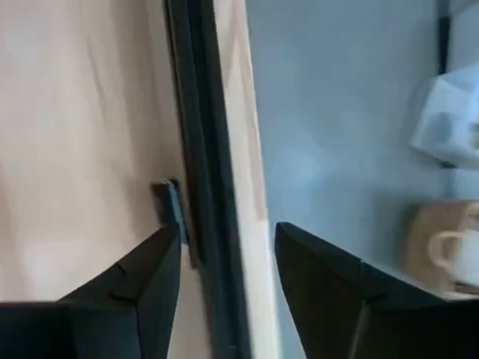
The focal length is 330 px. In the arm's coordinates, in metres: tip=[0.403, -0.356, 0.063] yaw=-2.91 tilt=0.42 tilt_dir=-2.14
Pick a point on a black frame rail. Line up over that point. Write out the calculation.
Black frame rail: at (195, 151)
Spot straight below the gripper: (187, 207)
Offset right in the picture ≈ 0.003 m
Offset up in the picture ≈ 0.029 m
Picture right, in the arm's axes = (cos(yaw), sin(yaw)) = (cos(-2.91), sin(-2.91)) = (-0.973, -0.230)
Picture up, in the arm's axes = (-sin(yaw), cos(yaw)) = (0.230, -0.973)
Move = offset right × picture right + offset up × picture up = 0.003 × (-0.973, -0.230) + 0.029 × (0.230, -0.973) = (0.004, -0.029) m
New position = tip + move = (0.403, -0.356) + (0.004, -0.029) = (0.407, -0.385) m
Distance to move = √(0.004² + (-0.029)²) = 0.029 m
Lined up before moving (within 0.02 m)? 0.029 ≥ 0.02, so no
